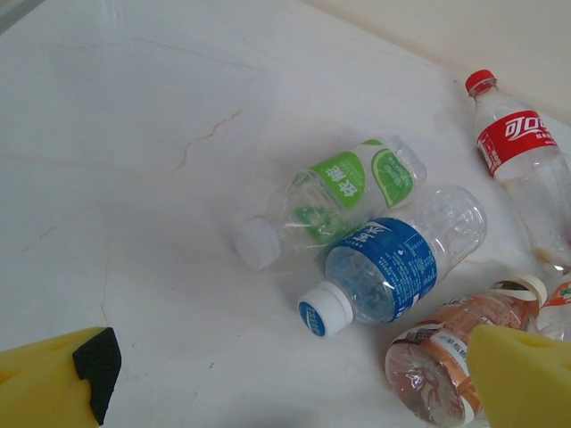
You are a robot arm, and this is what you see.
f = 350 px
With a dark bar growing down from the image's top, would the green-labelled bottle seen at (343, 191) stay uncovered longer than the blue-labelled bottle seen at (393, 263)? -> no
Which horizontal direction in the image must a gripper holding the green-labelled bottle seen at (343, 191) go to deliver it to the brown-labelled bottle seen at (442, 357), left or right? -> right
In image terms, which way, left or right, should the gripper shift to go from the brown-labelled bottle seen at (442, 357) over to the green-labelled bottle seen at (343, 191)? -> left
Taking image rows numbered from the top, is the row of the blue-labelled bottle seen at (393, 263) minus the row of the green-labelled bottle seen at (343, 191) positive or negative? -> positive
Splitting the image down the middle and listing items per half, on which half's list, right or left, does the blue-labelled bottle seen at (393, 263) appear? -> right
